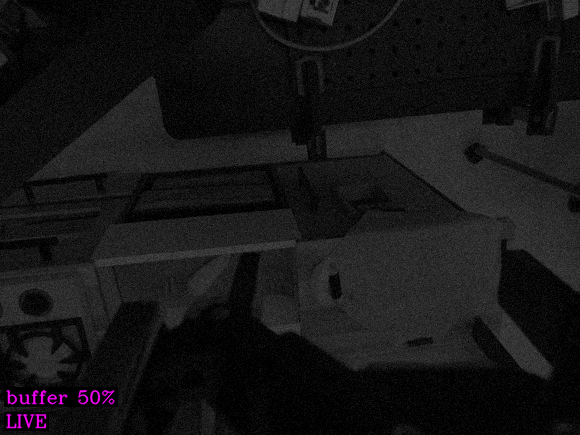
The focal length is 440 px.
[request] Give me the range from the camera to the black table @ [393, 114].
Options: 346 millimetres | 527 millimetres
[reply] 527 millimetres
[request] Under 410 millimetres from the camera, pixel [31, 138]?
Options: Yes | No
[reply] Yes
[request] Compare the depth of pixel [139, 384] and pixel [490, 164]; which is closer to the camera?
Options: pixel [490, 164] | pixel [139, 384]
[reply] pixel [139, 384]
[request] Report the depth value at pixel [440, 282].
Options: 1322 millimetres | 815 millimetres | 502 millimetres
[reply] 815 millimetres
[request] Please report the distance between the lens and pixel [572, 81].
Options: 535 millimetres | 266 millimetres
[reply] 535 millimetres
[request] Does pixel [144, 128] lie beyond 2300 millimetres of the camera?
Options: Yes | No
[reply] No
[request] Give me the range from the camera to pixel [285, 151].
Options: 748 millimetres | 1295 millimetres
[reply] 1295 millimetres
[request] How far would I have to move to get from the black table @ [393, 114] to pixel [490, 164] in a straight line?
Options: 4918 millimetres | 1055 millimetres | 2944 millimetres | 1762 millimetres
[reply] 1055 millimetres
